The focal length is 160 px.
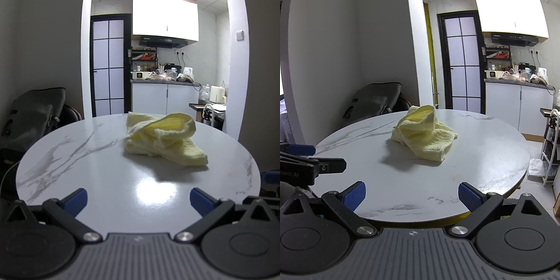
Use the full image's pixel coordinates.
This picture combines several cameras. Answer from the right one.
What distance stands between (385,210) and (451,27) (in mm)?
2882

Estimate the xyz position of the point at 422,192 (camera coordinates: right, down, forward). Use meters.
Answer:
(0.004, 0.070, 0.206)

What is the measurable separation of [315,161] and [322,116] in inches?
36.62

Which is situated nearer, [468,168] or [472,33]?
[468,168]

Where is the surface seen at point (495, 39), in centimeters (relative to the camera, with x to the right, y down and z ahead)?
(109.1, -144.5, 178.0)

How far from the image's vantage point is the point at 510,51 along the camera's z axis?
1851mm

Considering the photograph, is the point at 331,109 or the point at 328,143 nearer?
the point at 328,143

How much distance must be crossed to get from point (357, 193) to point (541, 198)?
1.41 meters

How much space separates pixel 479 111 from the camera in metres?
2.60

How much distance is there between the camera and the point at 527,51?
5.753ft

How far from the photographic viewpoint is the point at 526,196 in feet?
0.25

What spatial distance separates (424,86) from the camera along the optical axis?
1116 mm

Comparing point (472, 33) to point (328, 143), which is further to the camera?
point (472, 33)

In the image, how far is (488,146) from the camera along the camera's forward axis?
317 mm

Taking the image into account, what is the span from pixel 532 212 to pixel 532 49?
2749 millimetres

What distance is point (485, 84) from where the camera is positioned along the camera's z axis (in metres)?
1.88

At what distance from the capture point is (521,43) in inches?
64.71

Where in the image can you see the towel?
[426,135]
